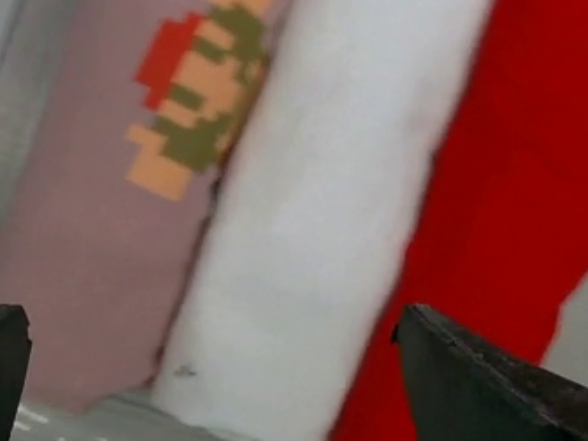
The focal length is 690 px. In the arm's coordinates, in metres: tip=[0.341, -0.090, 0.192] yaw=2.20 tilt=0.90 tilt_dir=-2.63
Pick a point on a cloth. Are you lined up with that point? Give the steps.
Cloth: at (578, 44)
Spot straight below the gripper: (178, 283)
Error right in the image ≈ 0.171 m
Error up in the image ≈ 0.101 m
Image right, in the arm's axes = (cos(yaw), sin(yaw)) = (cos(2.20), sin(2.20)) = (-0.589, 0.808)
Image up, in the arm's axes = (-sin(yaw), cos(yaw)) = (-0.808, -0.589)
Move = error right × image right + error up × image up = 0.171 × (-0.589, 0.808) + 0.101 × (-0.808, -0.589) = (-0.182, 0.079) m
Target = tip + move = (0.341, -0.090) + (-0.182, 0.079) = (0.159, -0.011) m
Distance to move = √((-0.182)² + 0.079²) = 0.198 m
Lined up (within 0.02 m)? 0.198 ≥ 0.02, so no
